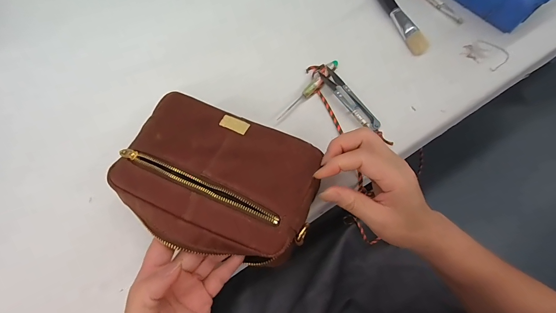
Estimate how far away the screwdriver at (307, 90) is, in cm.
36.8
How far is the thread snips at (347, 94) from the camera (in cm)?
36.0
